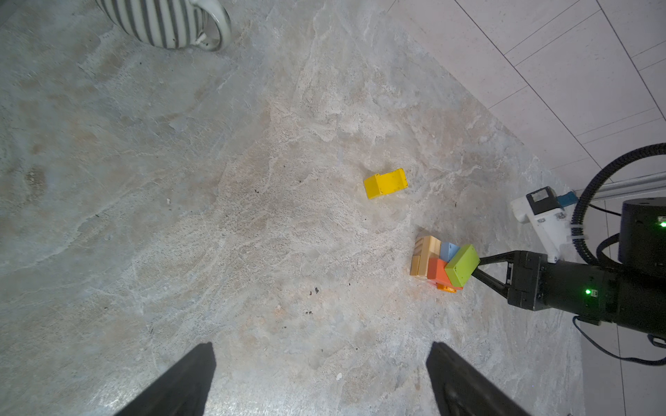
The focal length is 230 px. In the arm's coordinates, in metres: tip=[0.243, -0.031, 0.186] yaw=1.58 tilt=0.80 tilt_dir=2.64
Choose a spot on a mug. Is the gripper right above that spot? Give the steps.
Mug: at (167, 23)
Spot straight below the gripper: (242, 306)
Offset right in the image ≈ -0.093 m
Offset up in the image ≈ 0.244 m
Image right, in the arm's axes = (cos(yaw), sin(yaw)) = (cos(1.58), sin(1.58)) = (-0.009, 1.000)
Image up, in the arm's axes = (-sin(yaw), cos(yaw)) = (-1.000, -0.009)
Move = offset right · image right + offset up · image up = -0.093 · (-0.009, 1.000) + 0.244 · (-1.000, -0.009) = (-0.243, -0.095) m
Goal = tip + move = (0.243, -0.031) + (-0.243, -0.095) = (0.000, -0.126) m
Length of the move = √((-0.243)² + (-0.095)²) = 0.261 m
Lined up (within 0.02 m)? 0.261 ≥ 0.02, so no
